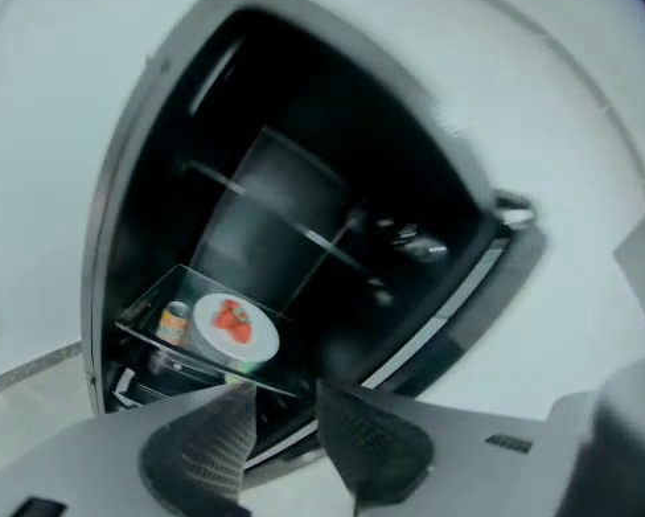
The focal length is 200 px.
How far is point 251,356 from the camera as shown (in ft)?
0.878

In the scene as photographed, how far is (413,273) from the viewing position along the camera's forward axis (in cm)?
26.0

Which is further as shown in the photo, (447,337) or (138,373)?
(138,373)

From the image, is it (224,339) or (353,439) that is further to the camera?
(224,339)

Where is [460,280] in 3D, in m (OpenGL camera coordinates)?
(0.165, -0.022, -0.220)

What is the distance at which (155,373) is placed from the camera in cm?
35.4

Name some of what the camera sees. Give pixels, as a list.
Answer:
- glass shelf (189, 352)

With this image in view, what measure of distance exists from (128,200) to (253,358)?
0.854ft

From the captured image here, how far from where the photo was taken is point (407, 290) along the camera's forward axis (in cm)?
25.7

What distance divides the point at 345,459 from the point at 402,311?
0.700 feet

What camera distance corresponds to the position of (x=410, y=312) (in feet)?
0.791

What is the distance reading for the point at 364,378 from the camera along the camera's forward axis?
249mm

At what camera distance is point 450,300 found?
22.2cm

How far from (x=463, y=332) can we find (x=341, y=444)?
0.210 m

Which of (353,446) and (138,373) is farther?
(138,373)

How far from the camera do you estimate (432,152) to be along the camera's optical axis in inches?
7.70

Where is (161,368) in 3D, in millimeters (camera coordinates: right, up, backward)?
(-426, -289, -377)

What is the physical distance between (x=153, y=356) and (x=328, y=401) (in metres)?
0.565
